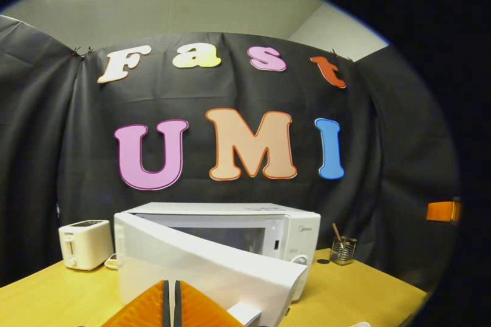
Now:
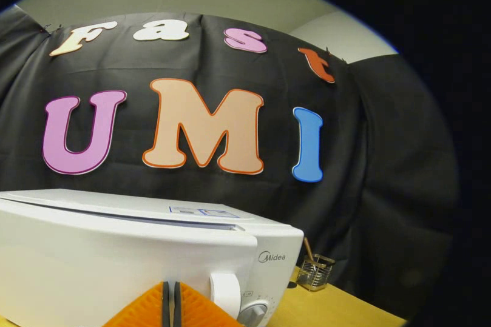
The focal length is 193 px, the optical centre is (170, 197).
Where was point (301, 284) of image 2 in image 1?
[334, 260]
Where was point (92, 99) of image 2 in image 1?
[159, 128]
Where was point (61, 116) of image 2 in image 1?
[133, 142]
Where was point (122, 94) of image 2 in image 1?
[184, 123]
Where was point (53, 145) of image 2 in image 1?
[130, 167]
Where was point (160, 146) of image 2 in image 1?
[221, 164]
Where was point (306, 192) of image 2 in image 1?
[332, 187]
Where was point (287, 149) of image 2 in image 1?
[313, 154]
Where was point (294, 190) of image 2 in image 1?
[322, 186]
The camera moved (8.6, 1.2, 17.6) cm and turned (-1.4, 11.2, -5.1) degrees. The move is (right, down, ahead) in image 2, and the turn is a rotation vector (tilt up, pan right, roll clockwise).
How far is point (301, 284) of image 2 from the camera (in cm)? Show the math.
Match in image 1: (334, 260)
Lens distortion: too large to triangulate
Estimated depth ≈ 40.6 cm
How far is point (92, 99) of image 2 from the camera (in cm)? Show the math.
Match in image 1: (159, 128)
Lens distortion: too large to triangulate
Estimated depth ≈ 48.4 cm
